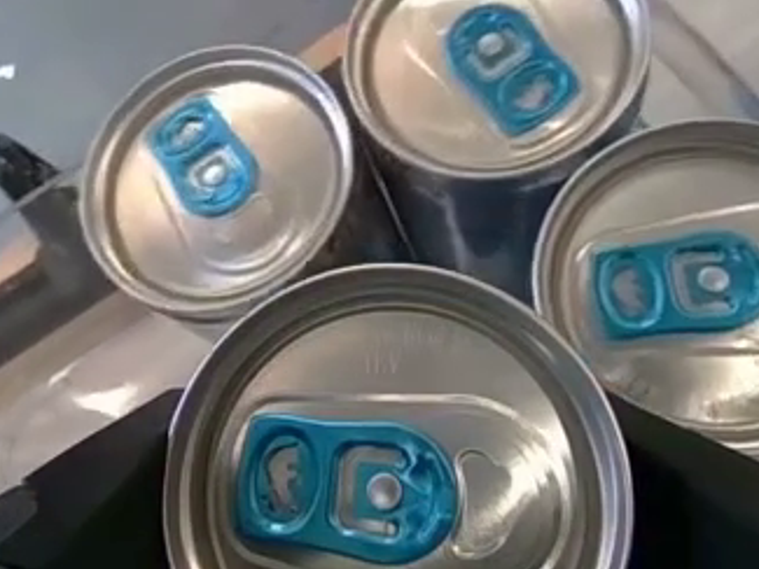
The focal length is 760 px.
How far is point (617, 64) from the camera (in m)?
0.123
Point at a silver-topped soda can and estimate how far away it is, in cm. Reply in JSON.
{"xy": [498, 40], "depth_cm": 12.7}
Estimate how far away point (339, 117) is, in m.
0.131
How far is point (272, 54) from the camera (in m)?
0.138
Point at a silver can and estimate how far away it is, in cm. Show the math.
Location: (400, 474)
Opposite edges: (166, 489), (628, 484)
Apparent span = √((628 - 166)² + (489 - 484)²) = 462 px
Real span ≈ 4.9 cm
Depth = focal length × real span / apparent span = 760 × 4.9 / 462 = 8.1 cm
